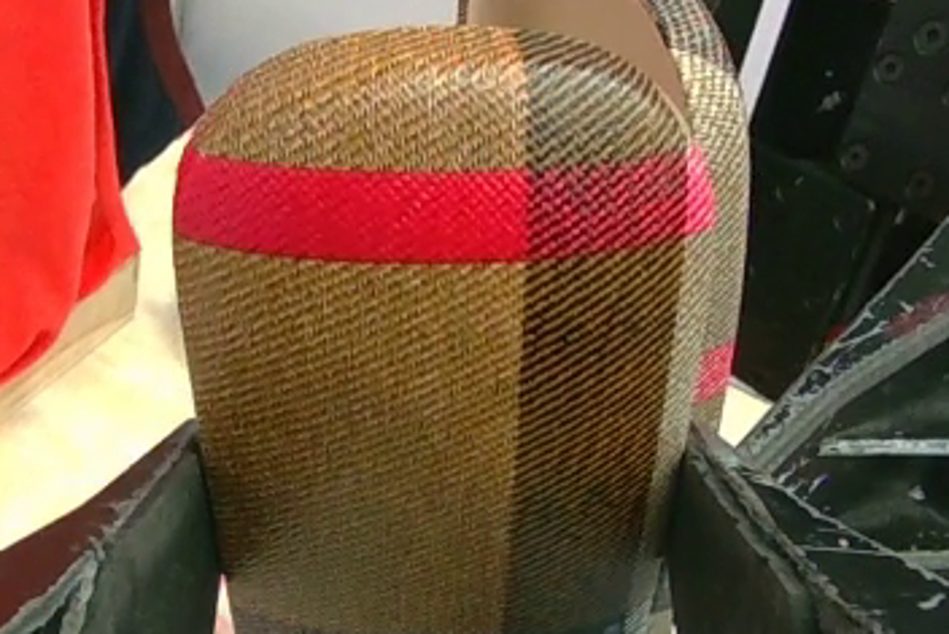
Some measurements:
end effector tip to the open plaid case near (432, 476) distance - 3.1 cm
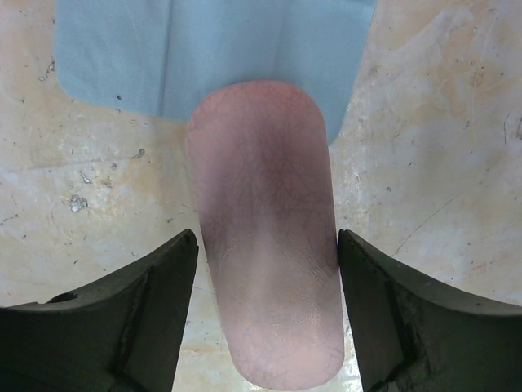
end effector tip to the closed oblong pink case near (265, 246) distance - 1.1 cm
